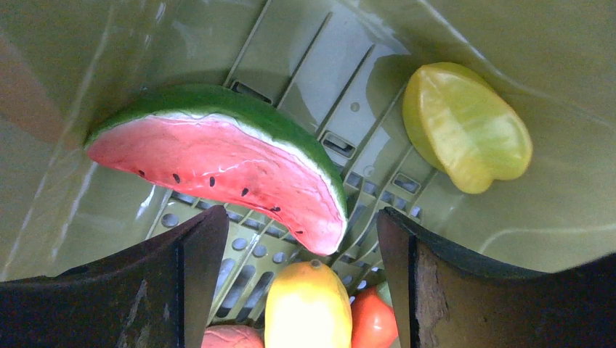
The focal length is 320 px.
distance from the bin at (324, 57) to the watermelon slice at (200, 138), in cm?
roughly 8.8cm
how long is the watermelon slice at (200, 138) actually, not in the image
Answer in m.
Best guess, 0.118m.
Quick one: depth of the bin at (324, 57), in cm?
Around 18.4cm.
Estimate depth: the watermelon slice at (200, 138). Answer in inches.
Looks like 5.6in.
